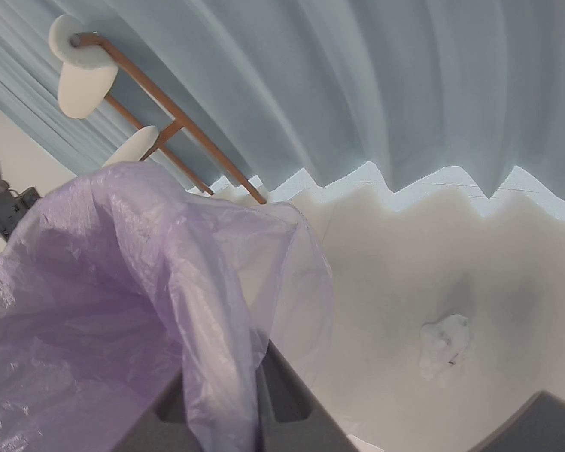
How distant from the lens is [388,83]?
0.33 meters

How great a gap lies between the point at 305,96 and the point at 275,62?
0.10 meters

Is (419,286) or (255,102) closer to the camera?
(419,286)

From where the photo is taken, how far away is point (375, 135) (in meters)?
0.43

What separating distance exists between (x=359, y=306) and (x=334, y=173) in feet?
1.17

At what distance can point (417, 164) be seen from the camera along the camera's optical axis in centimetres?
47.3

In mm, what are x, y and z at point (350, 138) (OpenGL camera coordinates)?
(182, 225, -551)

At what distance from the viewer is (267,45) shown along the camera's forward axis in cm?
35.4

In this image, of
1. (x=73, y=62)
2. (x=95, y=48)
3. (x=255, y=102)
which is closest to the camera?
(x=73, y=62)

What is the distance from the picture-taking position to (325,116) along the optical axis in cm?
49.2

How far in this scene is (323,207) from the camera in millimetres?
662

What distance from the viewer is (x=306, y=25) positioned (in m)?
0.34

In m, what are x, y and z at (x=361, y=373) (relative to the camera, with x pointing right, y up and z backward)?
(0.160, -0.274, -0.369)

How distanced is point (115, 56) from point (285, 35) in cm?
41.0

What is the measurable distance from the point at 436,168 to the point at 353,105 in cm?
25.1

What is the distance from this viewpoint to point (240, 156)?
699 mm

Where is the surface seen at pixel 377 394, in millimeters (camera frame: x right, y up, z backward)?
(185, -298, -333)

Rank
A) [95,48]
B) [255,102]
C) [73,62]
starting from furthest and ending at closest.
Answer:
[255,102]
[95,48]
[73,62]

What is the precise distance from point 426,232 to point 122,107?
1.04 meters

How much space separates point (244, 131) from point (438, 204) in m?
0.54

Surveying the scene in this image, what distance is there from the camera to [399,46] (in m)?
0.28

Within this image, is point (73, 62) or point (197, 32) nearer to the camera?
point (73, 62)
